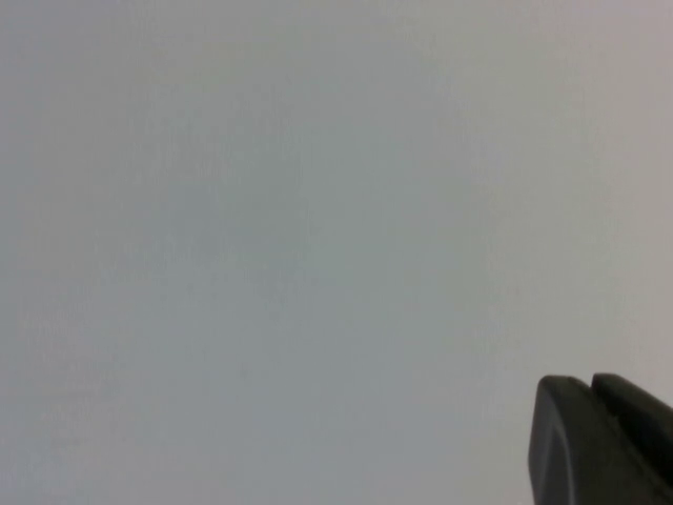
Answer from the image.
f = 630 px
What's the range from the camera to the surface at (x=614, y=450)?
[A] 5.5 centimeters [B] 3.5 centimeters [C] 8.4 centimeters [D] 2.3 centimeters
[C]
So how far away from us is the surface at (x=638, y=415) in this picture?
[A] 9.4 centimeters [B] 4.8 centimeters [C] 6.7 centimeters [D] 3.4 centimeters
[A]
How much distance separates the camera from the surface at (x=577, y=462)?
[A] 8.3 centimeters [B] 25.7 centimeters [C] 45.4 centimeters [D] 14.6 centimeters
[A]
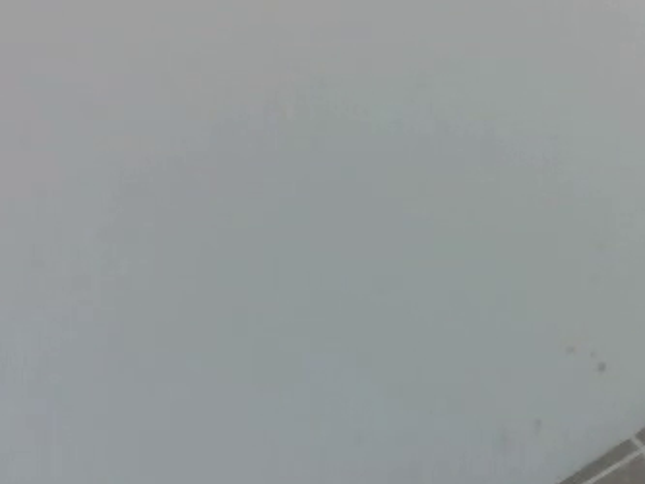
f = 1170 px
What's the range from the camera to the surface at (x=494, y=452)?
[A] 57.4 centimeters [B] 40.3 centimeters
[A]
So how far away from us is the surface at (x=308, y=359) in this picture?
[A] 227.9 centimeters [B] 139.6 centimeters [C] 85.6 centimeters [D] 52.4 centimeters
[D]
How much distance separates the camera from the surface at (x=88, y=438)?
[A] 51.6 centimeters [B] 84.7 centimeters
[A]
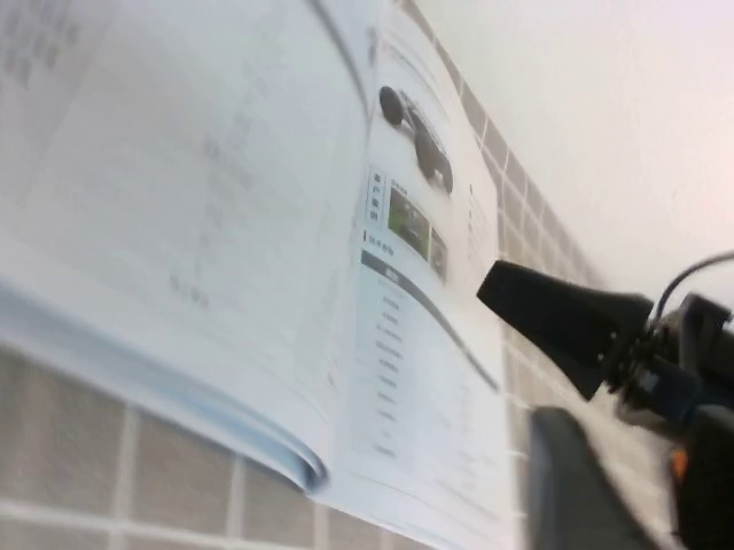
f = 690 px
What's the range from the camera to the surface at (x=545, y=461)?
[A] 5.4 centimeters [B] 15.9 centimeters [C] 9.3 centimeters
[C]
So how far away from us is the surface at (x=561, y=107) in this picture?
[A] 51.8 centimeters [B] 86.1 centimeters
[A]
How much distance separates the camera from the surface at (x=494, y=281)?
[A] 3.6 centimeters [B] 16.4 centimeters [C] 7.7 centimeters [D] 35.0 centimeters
[D]
